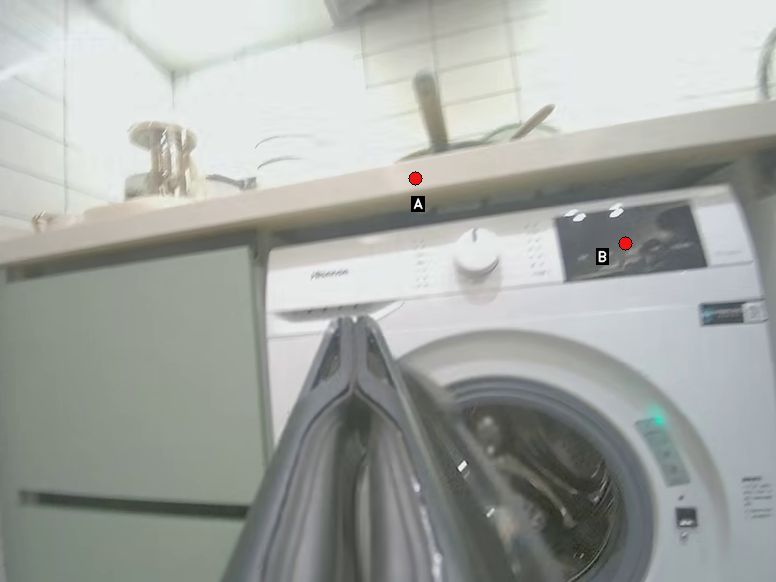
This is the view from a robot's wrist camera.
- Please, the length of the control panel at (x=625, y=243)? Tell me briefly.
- Looks like 14.1cm.
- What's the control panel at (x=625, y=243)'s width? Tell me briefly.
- Best guess: 7.5cm.
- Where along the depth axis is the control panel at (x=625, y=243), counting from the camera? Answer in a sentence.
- It's 43.6cm away.
